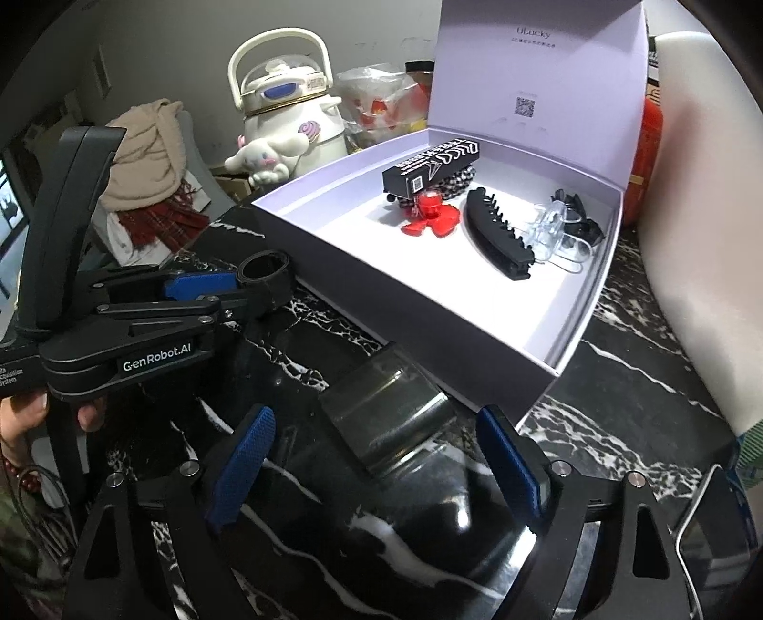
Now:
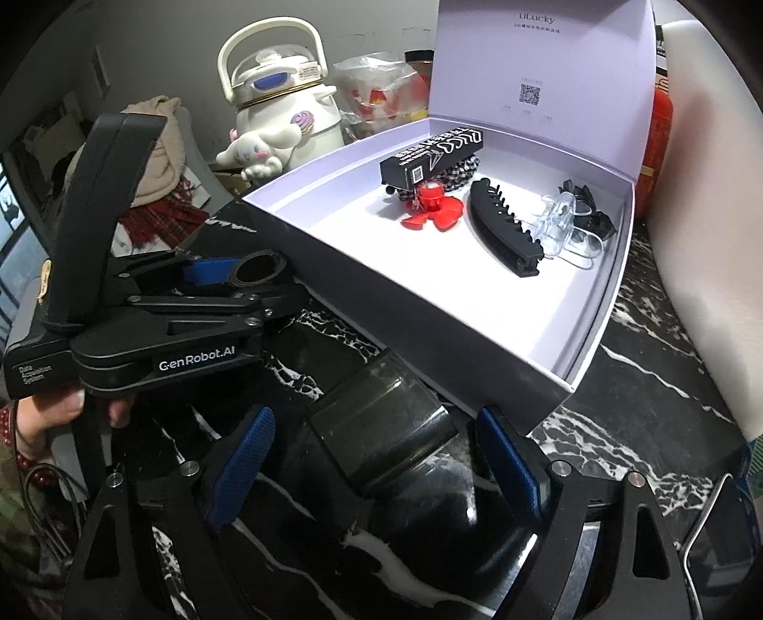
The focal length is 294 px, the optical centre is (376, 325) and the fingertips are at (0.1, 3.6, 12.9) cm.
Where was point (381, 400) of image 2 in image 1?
[384, 390]
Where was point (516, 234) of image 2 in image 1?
[509, 241]
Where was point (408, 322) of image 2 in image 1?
[410, 319]
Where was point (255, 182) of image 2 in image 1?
[259, 188]
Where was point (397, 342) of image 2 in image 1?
[398, 338]
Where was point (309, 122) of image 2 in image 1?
[316, 132]
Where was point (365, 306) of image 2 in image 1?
[369, 305]
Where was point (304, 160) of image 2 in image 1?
[309, 168]
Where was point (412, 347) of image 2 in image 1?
[412, 343]
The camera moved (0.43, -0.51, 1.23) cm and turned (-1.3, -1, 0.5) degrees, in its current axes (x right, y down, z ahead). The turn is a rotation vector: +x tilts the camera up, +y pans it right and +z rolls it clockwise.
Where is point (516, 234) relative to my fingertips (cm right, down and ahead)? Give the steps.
Same point in image 1: (509, 241)
Lens distortion: too large to triangulate
Depth by eye ≈ 17.4 cm
Right of the camera ≈ 9.4 cm
Down from the camera ≈ -6.1 cm
From the fingertips = (right, down, depth) - fingertips = (9.4, -6.1, 17.4) - (0.1, 3.6, 12.9) = (9.3, -9.7, 4.5) cm
If I closed now, would that point be between the fingertips? no
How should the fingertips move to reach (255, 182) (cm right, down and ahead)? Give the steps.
Same point in image 1: (259, 188)
Lens distortion: too large to triangulate
Depth by eye ≈ 22.0 cm
Right of the camera ≈ -10.6 cm
Down from the camera ≈ -12.5 cm
From the fingertips = (right, down, depth) - fingertips = (-10.6, -12.5, 22.0) - (0.1, 3.6, 12.9) = (-10.7, -16.1, 9.1) cm
If I closed now, would that point be between the fingertips? no
